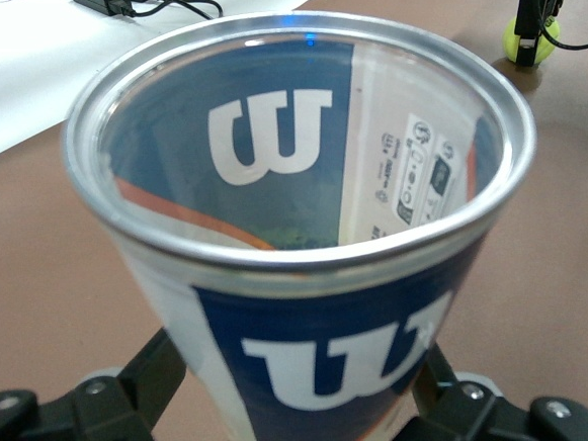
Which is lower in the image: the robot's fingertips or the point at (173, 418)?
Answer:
The point at (173, 418)
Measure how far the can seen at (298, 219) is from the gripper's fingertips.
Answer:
Approx. 0.058 metres
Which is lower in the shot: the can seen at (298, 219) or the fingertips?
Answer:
The fingertips
